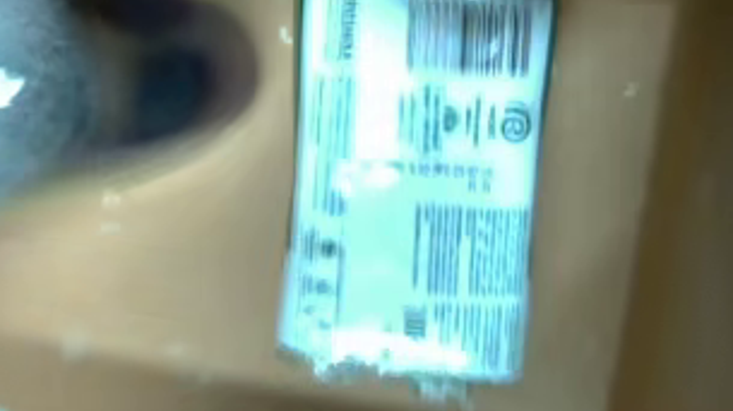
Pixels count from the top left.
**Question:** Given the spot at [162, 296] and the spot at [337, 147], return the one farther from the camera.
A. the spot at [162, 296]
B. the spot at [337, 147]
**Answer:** A

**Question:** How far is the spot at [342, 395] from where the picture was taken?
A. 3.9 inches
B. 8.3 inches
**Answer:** B

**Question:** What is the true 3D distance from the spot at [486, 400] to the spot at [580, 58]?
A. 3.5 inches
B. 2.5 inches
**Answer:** A

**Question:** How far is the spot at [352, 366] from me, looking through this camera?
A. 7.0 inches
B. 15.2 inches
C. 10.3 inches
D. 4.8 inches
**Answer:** A

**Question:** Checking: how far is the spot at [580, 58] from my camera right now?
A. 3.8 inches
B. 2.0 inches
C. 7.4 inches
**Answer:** C

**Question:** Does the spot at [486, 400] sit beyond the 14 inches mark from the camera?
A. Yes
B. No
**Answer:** B

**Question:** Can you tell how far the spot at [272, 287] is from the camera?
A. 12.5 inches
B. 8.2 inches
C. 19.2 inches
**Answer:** B

